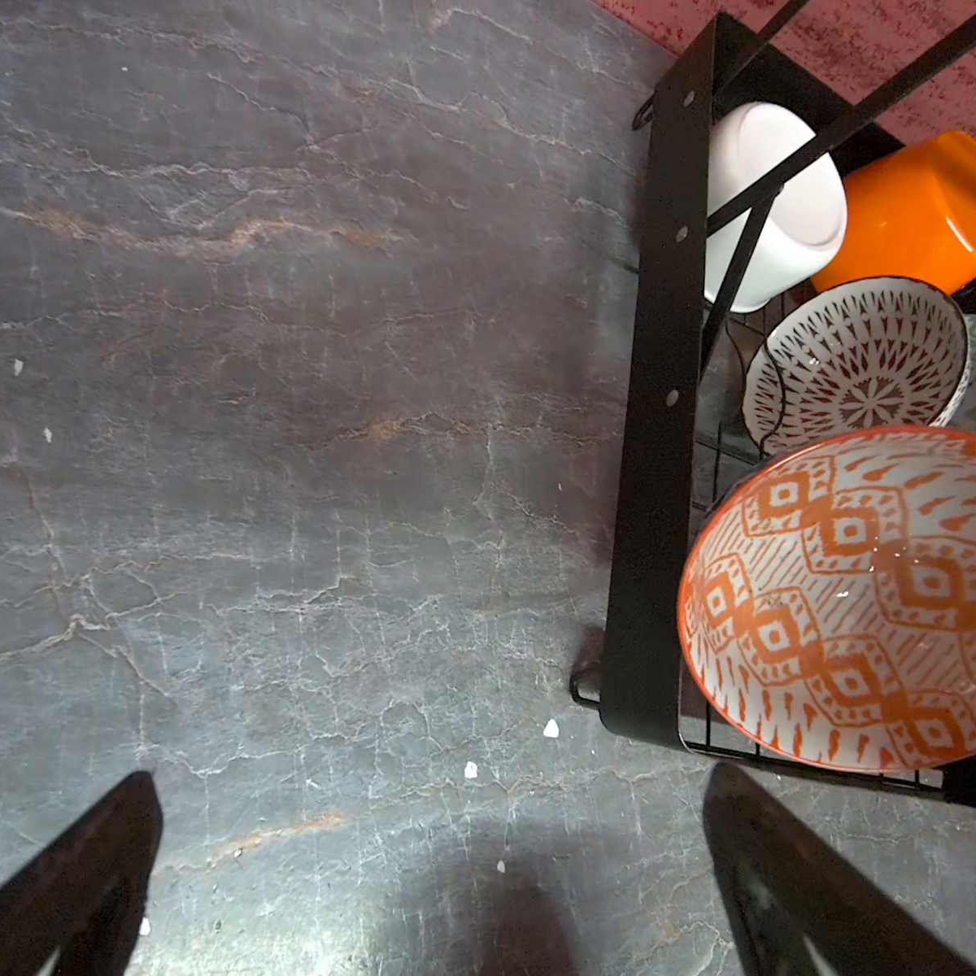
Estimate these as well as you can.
1. How far to go forward till I'm level with the dish rack at (642, 655), in centimetres? Tell me briefly.
12.9 centimetres more.
2. How far to go forward till I'm level with the orange-patterned bowl at (847, 560), in centimetres? Tell me briefly.
12.0 centimetres more.
3. How far to go forward till I'm level with the white bowl at (760, 130), in centimetres? Tell me briefly.
30.6 centimetres more.
4. How far to go forward till I'm level with the red-and-white patterned bowl at (869, 354), in centimetres? Tell me briefly.
28.1 centimetres more.
5. To center the red-and-white patterned bowl at (869, 354) on the gripper's axis, what sideways and vertical motion is required, in centimetres? Tell me briefly.
Move the gripper 28.2 centimetres to the right and 0.1 centimetres up.
6. Lateral offset, tool tip to the orange-patterned bowl at (847, 560), in centimetres? Tell me briefly.
Maybe 16.8 centimetres to the right.
7. For a straight-on approach to the white bowl at (760, 130), what lateral and vertical repositioning does the gripper need first, in centimetres? Tell me briefly.
Approximately 19.5 centimetres to the right and 11.7 centimetres up.
